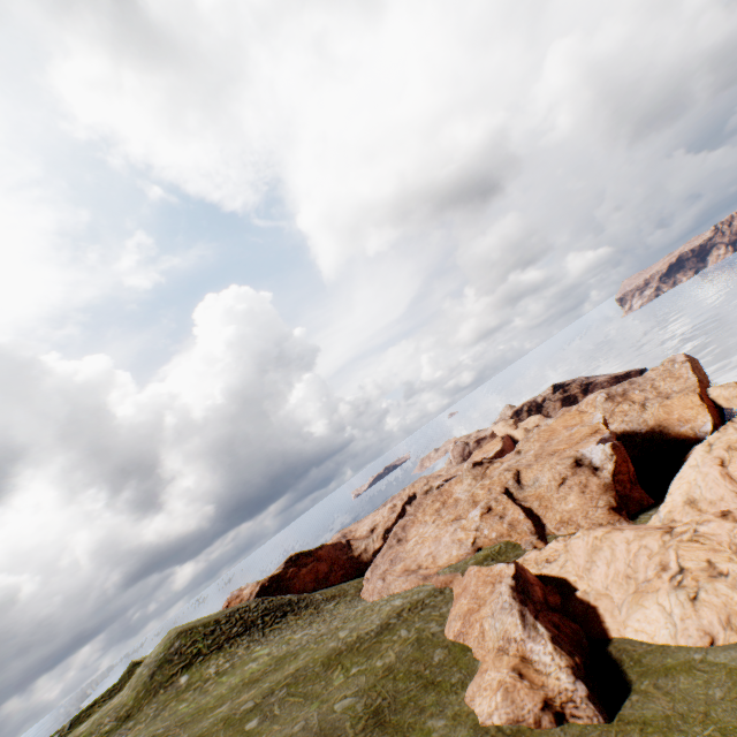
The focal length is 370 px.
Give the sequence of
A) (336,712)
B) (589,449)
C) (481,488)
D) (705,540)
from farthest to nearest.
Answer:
(481,488) → (589,449) → (336,712) → (705,540)

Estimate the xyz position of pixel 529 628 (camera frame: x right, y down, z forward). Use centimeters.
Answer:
(740, 1197, 1698)

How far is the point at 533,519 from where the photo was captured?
36.5m

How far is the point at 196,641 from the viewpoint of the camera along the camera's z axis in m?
39.8

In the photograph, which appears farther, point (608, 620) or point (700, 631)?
point (608, 620)

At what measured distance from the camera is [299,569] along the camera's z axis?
2335 inches

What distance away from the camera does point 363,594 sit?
138 feet

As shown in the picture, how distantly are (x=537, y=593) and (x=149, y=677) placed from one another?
133 ft

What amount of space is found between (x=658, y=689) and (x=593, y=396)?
216 ft

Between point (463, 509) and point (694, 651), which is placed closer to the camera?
point (694, 651)

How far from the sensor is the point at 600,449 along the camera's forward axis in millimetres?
36562

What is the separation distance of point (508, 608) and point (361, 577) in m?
43.2

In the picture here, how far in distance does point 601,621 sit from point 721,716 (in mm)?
7926

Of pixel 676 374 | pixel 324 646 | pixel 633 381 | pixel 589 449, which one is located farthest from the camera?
pixel 633 381

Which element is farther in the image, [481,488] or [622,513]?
[481,488]

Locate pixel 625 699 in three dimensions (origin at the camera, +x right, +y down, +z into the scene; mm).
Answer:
(9107, 11715, 13039)

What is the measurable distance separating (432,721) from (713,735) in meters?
9.69

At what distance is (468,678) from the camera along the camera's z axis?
689 inches

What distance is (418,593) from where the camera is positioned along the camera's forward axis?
1238 inches

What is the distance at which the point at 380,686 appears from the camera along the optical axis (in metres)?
19.0

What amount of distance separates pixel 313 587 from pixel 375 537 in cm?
1731

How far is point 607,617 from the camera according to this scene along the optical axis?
18.0 meters

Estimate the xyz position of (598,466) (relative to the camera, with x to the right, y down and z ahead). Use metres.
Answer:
(22.37, 9.59, 35.88)
